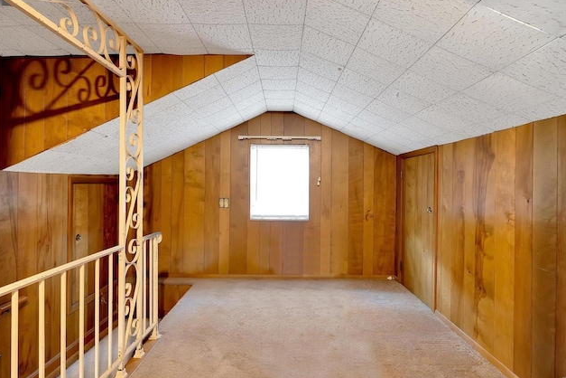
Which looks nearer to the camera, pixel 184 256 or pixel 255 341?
pixel 255 341

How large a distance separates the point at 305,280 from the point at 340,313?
1.01 metres

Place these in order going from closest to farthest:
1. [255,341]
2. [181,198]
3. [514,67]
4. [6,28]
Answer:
1. [514,67]
2. [6,28]
3. [255,341]
4. [181,198]

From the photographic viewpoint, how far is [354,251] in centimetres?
393

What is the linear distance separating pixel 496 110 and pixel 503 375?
1.56m

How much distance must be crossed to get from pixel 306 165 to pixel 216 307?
1.89m

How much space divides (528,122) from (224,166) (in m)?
2.98

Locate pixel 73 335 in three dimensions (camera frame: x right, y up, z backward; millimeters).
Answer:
(-1819, -1266, -2814)

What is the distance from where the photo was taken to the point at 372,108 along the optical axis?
2606 millimetres

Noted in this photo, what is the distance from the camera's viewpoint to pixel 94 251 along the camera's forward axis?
10.4ft

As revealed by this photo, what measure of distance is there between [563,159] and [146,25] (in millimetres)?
2217

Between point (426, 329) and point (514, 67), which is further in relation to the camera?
point (426, 329)

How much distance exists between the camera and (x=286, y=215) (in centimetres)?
395

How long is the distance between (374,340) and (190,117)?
2.30 meters

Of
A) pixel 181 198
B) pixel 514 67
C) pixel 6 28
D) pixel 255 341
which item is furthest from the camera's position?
pixel 181 198

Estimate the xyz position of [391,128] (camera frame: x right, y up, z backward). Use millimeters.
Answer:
(990, 549, -2944)

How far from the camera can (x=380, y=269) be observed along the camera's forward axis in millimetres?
3914

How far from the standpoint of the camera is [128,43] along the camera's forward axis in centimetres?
195

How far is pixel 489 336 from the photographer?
82.5 inches

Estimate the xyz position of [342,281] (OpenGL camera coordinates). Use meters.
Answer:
(0.70, -1.08, -3.78)

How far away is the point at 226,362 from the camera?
6.85 feet

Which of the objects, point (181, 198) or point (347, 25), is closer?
point (347, 25)

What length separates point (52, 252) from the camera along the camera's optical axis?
256cm
